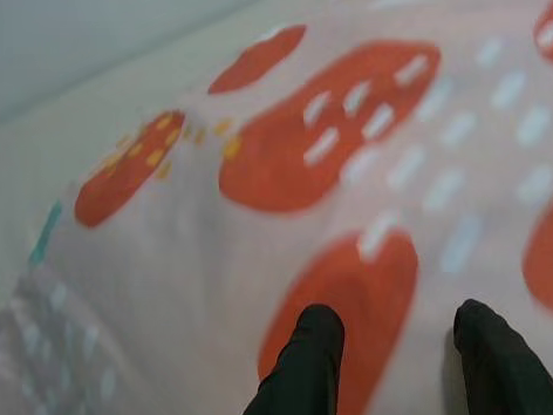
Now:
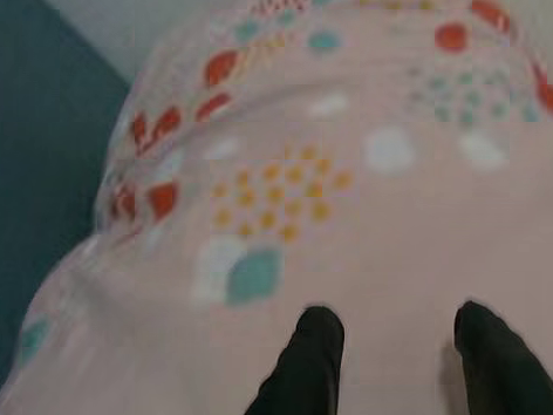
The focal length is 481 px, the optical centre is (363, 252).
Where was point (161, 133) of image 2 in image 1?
out of view
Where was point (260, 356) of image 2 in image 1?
out of view
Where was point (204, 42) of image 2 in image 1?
out of view
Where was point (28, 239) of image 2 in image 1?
out of view
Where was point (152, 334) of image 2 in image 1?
out of view
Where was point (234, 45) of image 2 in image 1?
out of view
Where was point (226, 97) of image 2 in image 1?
out of view
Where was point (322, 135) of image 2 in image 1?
out of view
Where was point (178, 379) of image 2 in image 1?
out of view
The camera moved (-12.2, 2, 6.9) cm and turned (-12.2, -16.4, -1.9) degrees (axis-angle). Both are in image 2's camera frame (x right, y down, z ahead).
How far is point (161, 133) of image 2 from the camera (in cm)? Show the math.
Match in image 1: out of view, so can't triangulate
Depth ~ 30.7 cm
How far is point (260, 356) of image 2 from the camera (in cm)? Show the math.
Match in image 1: out of view, so can't triangulate
Depth ~ 15.0 cm
